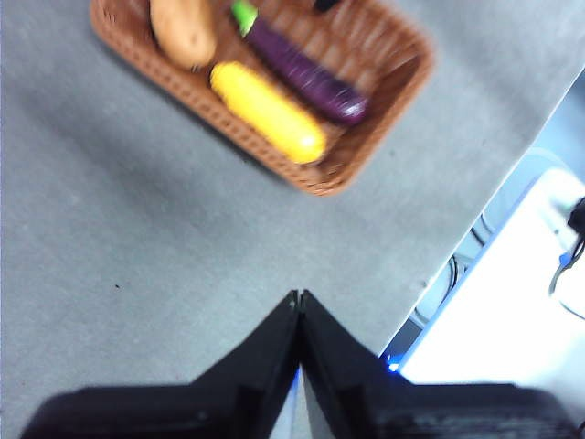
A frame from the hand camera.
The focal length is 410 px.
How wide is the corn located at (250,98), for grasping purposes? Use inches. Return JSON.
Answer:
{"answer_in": 1.8}
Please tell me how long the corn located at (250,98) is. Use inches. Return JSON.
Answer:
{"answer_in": 5.7}
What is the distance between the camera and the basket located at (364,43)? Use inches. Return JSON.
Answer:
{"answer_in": 19.0}
